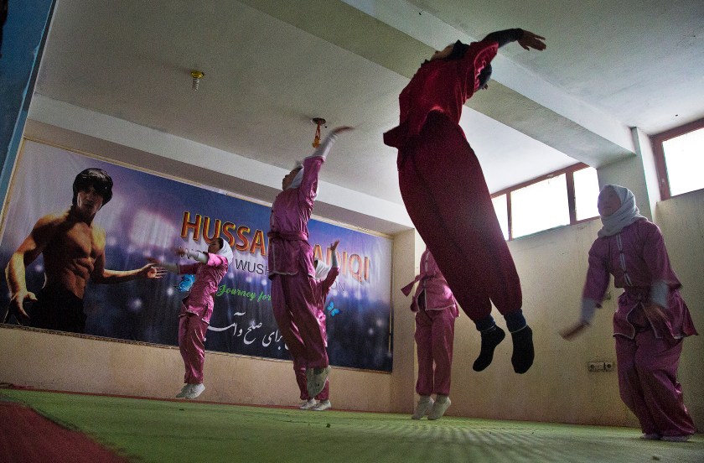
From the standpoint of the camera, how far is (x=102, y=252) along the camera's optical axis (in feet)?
18.6

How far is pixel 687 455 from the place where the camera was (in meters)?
1.59

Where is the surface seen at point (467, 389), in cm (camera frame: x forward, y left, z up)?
(668, -157, -215)

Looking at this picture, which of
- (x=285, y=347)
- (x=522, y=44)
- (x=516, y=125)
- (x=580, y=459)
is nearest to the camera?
(x=580, y=459)

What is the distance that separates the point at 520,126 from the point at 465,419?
2988 mm

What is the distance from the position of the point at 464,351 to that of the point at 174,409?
5127mm

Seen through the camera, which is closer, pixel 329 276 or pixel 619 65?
pixel 619 65

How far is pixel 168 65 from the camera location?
15.9 feet

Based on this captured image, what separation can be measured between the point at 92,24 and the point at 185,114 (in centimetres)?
148

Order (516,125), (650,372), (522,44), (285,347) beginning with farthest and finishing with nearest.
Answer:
1. (285,347)
2. (516,125)
3. (650,372)
4. (522,44)

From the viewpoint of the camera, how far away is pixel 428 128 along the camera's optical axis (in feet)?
6.61

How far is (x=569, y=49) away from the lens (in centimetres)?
430

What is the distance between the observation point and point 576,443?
1.82m

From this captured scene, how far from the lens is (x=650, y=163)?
5.29 metres

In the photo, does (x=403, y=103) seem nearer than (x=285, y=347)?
Yes

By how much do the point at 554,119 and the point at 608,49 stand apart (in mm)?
744

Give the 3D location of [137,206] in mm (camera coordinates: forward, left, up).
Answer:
(5988, 2623, 302)

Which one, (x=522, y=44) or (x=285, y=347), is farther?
(x=285, y=347)

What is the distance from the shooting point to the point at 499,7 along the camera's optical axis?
387cm

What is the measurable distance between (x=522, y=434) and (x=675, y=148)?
14.7 ft

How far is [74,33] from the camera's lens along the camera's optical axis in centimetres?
446

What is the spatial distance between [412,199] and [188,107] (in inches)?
170

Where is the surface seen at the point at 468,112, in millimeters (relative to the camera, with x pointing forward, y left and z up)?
(5297, -1262, 1280)
